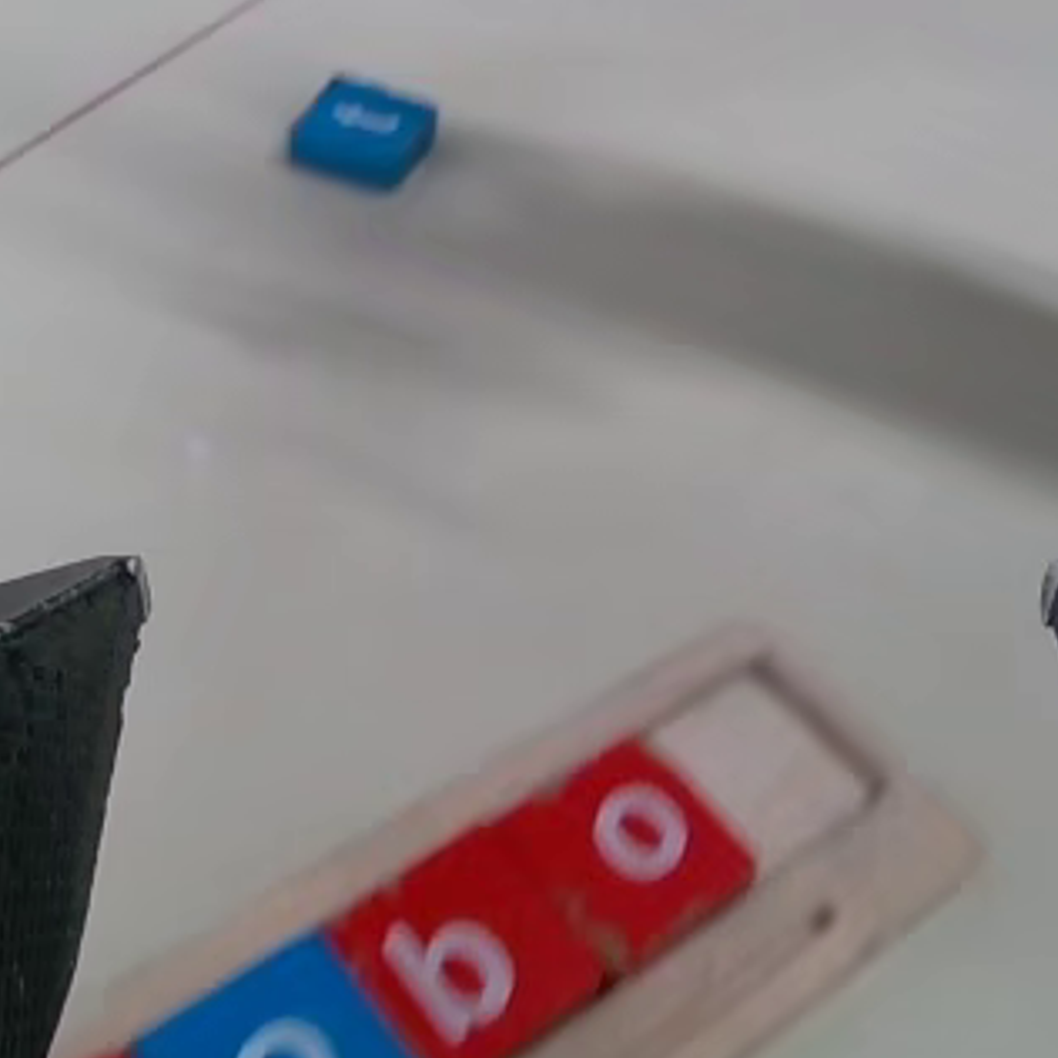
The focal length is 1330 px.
How about the red tile at 460,949, does it exceed 2 centimeters across?
Options: Yes | No
Answer: Yes
